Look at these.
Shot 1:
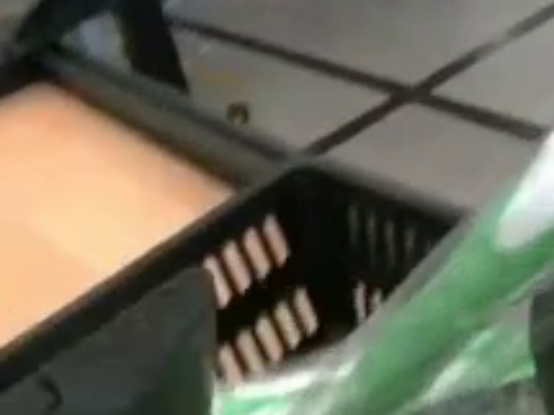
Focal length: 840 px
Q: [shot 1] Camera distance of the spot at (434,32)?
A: approximately 2.47 metres
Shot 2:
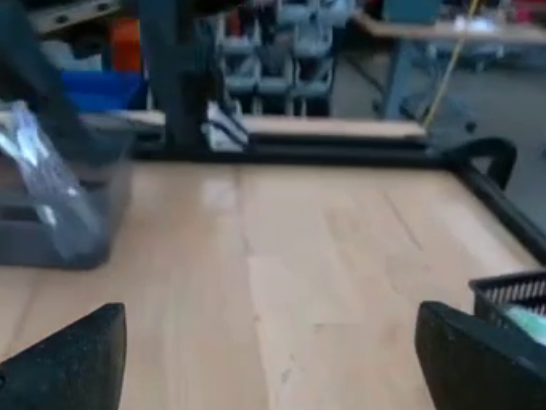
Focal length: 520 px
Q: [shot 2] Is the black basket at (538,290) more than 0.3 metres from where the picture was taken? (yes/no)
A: yes
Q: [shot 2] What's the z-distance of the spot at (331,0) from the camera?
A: approximately 2.18 metres
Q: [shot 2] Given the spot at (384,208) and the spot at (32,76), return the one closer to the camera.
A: the spot at (32,76)
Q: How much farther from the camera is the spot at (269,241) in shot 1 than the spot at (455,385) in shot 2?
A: 0.13 metres
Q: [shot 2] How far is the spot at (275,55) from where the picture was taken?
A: approximately 2.30 metres
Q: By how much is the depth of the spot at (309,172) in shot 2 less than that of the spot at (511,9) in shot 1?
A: 1.78 metres
